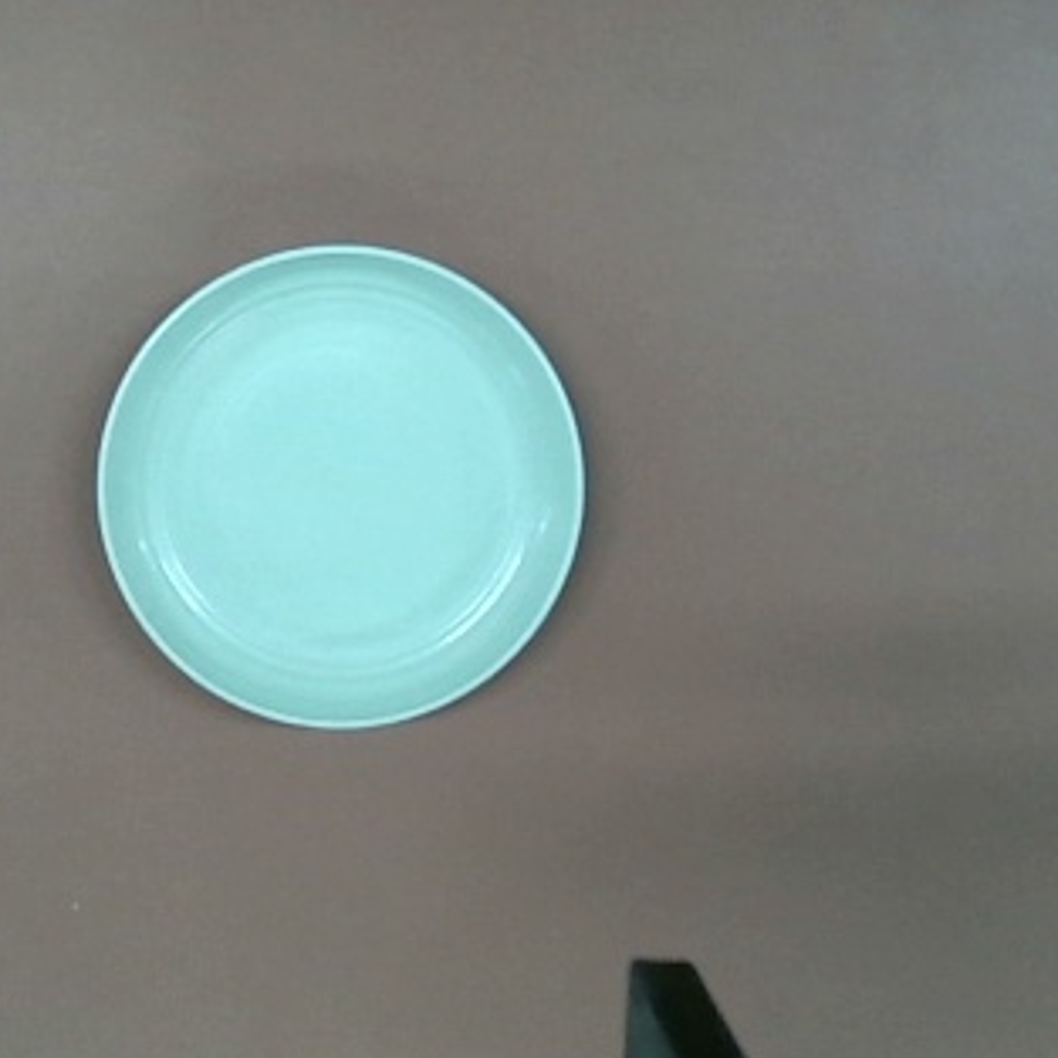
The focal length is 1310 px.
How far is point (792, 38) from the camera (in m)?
0.537
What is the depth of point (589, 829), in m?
0.580
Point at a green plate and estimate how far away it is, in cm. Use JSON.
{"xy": [343, 481], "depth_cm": 55.5}
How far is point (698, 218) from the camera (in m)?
0.546
